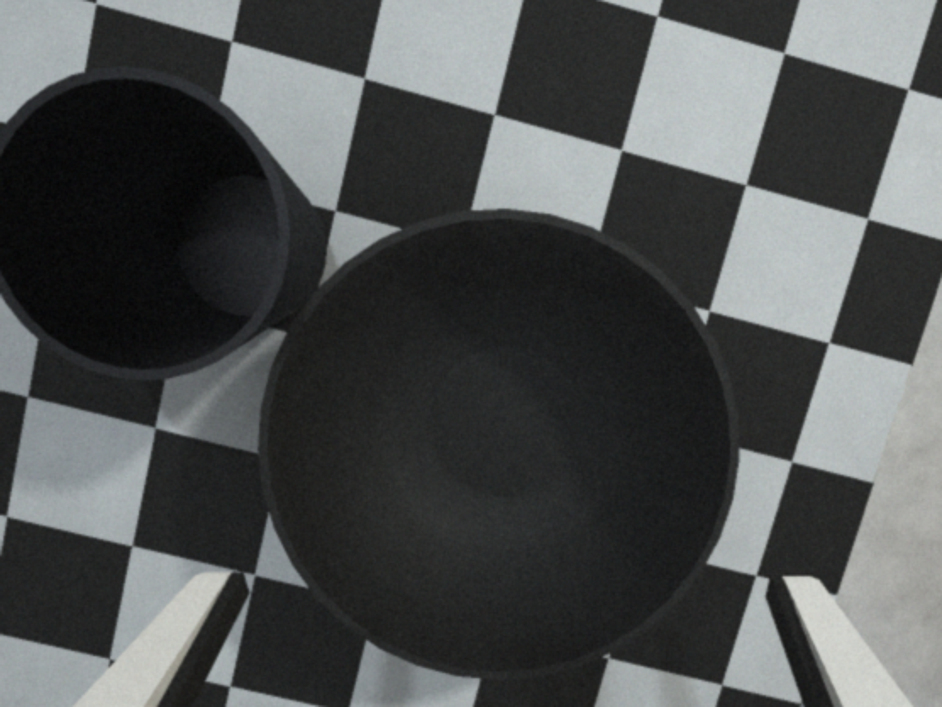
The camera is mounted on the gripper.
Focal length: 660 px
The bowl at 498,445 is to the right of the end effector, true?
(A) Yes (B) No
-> (B)
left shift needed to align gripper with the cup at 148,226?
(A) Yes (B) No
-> (A)
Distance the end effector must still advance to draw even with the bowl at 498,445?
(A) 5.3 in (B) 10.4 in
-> (A)
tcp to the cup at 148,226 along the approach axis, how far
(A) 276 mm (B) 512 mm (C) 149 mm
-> (C)
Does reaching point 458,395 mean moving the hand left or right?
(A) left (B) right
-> (A)
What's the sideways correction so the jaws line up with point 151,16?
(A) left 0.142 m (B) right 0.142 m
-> (A)
